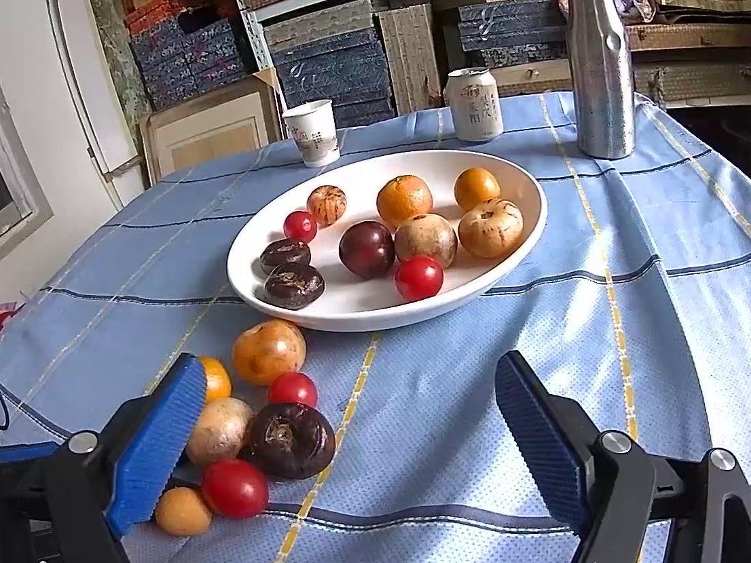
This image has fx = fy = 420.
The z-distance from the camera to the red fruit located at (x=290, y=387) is 217 millimetres.
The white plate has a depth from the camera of 434 millimetres.
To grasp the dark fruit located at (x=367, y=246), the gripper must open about 39 millimetres.
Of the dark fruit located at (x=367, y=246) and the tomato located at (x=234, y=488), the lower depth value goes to the tomato.
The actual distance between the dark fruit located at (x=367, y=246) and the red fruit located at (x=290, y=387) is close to 115 millimetres.
